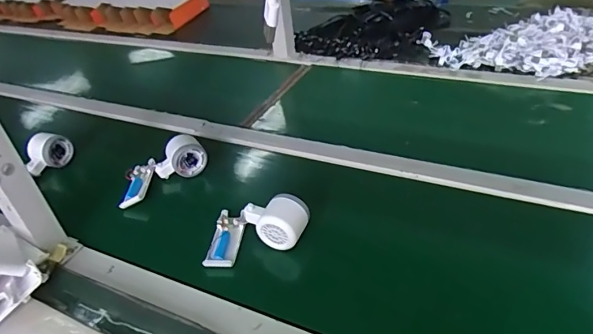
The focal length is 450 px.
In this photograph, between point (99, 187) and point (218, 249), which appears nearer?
point (218, 249)

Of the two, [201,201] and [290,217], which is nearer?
[290,217]

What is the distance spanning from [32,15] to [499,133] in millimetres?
1670

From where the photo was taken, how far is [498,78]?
0.916 meters

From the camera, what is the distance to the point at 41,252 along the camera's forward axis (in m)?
0.587

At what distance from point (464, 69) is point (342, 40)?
0.320 m

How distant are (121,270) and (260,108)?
44.2 cm

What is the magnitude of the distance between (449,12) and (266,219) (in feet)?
2.907

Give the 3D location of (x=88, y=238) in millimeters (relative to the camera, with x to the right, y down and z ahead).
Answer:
(-329, 113, 712)

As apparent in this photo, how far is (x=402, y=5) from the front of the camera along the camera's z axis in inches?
47.43

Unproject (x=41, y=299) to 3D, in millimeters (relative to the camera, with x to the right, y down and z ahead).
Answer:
(-315, 164, 557)

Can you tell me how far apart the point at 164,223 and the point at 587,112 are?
0.742m

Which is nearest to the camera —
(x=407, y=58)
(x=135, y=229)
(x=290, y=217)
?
(x=290, y=217)

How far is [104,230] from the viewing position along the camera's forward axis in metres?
0.704

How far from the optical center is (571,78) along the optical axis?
0.864 m

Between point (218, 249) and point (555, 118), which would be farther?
point (555, 118)

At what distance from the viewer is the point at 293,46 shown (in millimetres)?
1103

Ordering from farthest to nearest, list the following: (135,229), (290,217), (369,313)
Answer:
(369,313), (135,229), (290,217)

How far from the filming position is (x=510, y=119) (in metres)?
0.835

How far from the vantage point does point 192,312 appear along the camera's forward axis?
0.524 meters

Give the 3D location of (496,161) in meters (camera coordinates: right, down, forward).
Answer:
(0.377, -0.011, 0.848)

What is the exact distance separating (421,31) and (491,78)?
0.867 ft

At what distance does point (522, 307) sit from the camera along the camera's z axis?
0.745m
